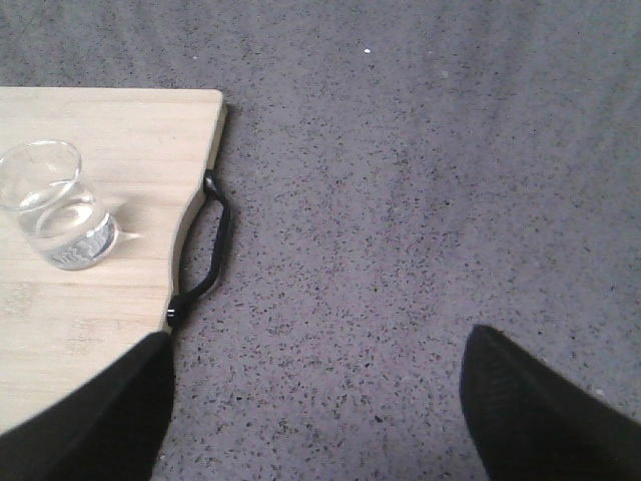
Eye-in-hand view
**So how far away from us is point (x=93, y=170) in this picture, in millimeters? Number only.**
336

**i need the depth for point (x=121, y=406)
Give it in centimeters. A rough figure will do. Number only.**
8

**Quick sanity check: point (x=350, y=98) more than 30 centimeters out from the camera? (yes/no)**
yes

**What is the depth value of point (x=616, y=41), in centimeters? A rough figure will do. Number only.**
44

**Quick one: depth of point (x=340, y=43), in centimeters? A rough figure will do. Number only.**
45

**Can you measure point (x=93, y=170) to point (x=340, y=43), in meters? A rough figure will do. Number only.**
0.24

